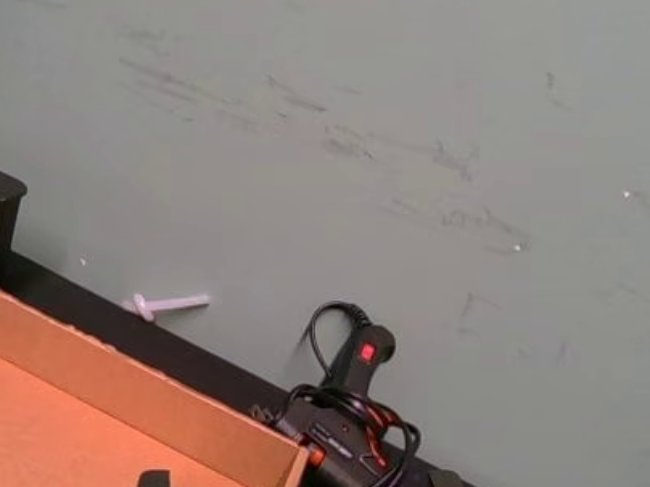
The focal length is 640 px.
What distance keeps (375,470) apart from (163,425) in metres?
0.117

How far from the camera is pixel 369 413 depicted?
13.70 inches

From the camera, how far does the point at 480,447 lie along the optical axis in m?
0.415

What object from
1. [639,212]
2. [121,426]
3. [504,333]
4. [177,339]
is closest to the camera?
[121,426]

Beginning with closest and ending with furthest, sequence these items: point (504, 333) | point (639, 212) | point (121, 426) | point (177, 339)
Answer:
1. point (121, 426)
2. point (639, 212)
3. point (504, 333)
4. point (177, 339)

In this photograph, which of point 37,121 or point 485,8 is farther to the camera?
point 37,121

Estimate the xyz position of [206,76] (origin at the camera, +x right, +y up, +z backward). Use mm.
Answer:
(-73, 102, -395)

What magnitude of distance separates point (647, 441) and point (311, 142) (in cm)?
27.3

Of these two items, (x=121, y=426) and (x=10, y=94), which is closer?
(x=121, y=426)

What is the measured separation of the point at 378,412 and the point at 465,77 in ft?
0.626

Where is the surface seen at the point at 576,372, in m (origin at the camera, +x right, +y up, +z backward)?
(0.152, -0.078, -0.388)

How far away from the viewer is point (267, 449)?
32.0cm

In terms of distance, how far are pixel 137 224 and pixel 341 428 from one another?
20.3cm

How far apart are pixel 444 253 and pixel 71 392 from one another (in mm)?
232

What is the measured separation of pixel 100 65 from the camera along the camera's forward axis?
1.346ft

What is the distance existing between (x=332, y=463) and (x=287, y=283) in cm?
13.0

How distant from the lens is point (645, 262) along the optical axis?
14.30 inches

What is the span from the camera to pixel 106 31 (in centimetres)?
40.4

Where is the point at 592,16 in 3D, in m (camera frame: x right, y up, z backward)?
(0.134, 0.113, -0.339)

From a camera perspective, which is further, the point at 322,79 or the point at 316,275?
the point at 316,275

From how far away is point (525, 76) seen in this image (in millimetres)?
354

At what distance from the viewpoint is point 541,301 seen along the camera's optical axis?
1.254ft

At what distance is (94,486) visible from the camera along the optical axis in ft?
0.942
